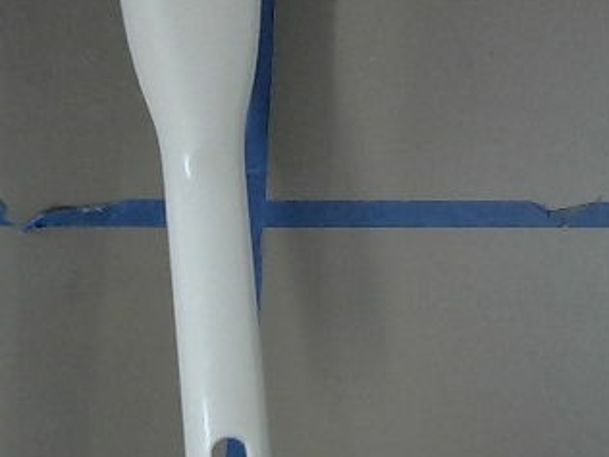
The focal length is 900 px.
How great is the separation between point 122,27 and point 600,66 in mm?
159

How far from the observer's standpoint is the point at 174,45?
0.760 ft

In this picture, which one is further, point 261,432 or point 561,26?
point 561,26

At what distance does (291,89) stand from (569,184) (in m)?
0.105

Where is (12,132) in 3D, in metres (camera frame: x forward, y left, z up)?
(0.282, 0.094, 0.031)

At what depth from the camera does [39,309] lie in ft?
0.988

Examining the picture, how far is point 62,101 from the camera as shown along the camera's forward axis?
0.925 ft

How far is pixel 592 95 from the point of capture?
12.49 inches

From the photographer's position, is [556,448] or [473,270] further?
[556,448]

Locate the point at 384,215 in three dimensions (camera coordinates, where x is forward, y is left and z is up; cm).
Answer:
(31.5, -2.7, 0.5)

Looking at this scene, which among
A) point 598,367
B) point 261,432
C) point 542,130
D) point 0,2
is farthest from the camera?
point 598,367

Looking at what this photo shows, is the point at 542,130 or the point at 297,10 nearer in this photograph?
the point at 297,10

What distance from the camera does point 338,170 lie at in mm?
306

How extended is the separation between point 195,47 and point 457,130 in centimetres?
11.3

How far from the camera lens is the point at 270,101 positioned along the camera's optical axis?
0.294m

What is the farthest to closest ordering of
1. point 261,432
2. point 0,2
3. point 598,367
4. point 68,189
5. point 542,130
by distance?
point 598,367, point 542,130, point 68,189, point 0,2, point 261,432

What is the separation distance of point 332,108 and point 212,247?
83mm

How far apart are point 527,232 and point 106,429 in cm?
16.7

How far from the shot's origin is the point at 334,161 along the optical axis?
0.305 meters

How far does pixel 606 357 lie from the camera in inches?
13.81

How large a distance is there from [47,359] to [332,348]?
10.3cm

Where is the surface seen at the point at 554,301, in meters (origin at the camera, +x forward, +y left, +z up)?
(0.339, -0.091, -0.027)

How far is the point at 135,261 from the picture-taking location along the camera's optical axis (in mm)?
303
